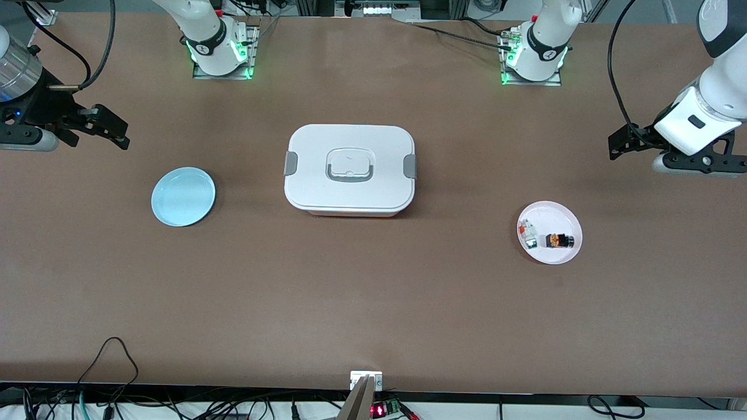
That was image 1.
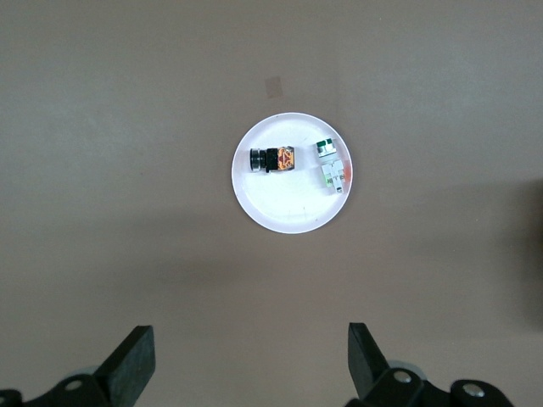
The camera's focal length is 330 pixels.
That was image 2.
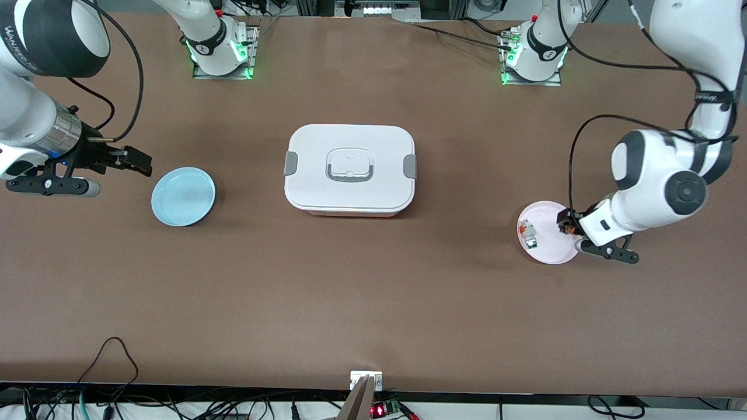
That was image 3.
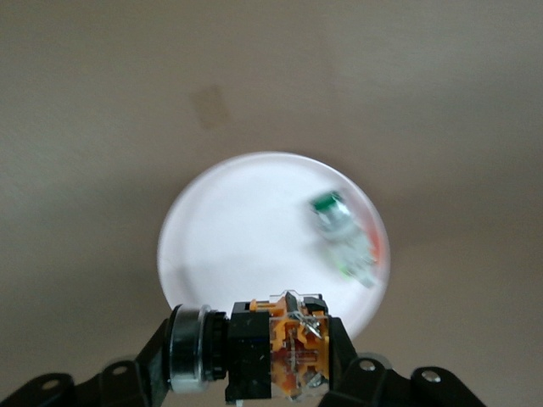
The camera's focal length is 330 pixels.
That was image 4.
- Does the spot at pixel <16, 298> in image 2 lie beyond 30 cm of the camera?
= yes
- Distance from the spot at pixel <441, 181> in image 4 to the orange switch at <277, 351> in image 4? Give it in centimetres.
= 21.6
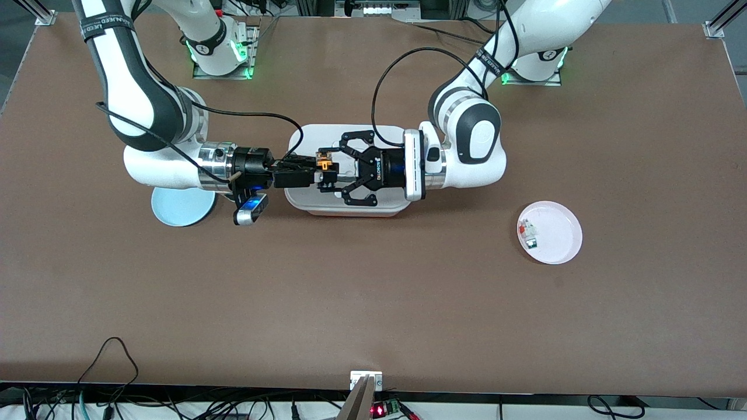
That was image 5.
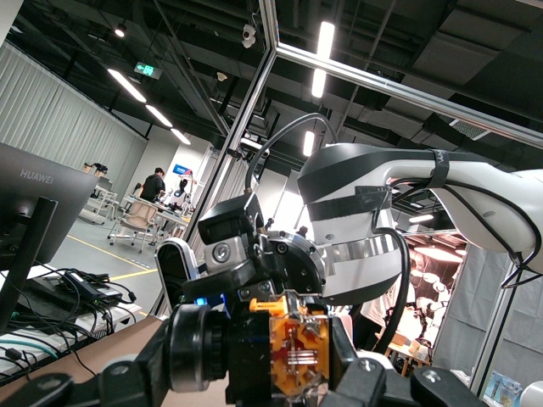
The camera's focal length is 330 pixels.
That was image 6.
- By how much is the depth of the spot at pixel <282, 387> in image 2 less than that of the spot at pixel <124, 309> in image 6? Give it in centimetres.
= 60.1
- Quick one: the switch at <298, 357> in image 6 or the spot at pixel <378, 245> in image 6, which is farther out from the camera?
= spot at pixel <378, 245> in image 6
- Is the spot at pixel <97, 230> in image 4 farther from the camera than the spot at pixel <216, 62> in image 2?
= no
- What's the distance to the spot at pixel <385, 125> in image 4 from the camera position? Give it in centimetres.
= 26.1
